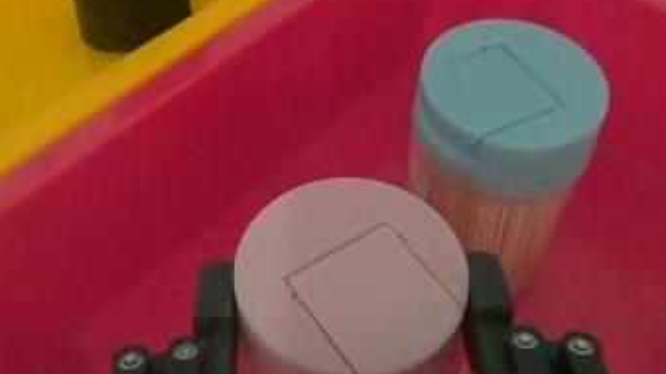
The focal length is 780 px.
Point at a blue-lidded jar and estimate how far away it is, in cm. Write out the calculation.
Pixel: (509, 103)
Edges: (417, 103), (574, 181)
Size in pixels = √((574 - 417)² + (181 - 103)²) = 175 px
Actual size ≈ 4.5 cm
Depth = focal length × actual size / size in pixels = 780 × 4.5 / 175 = 20.1 cm
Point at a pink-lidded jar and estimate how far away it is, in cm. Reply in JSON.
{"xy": [349, 280], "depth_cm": 16.0}
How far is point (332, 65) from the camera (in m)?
0.275
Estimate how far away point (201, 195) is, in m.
0.254
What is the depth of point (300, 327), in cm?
15.4
